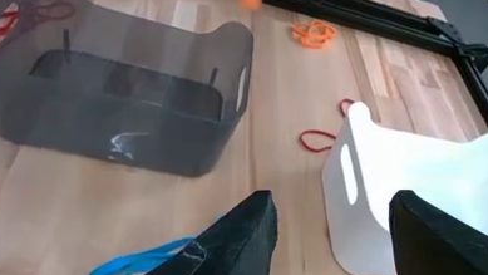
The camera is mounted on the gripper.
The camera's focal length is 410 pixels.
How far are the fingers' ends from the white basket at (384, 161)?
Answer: 0.331m
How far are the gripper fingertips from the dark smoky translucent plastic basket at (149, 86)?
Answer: 0.346m
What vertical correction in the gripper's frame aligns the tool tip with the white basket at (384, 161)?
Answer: down: 0.114m
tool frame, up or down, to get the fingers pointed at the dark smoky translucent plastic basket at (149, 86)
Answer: down
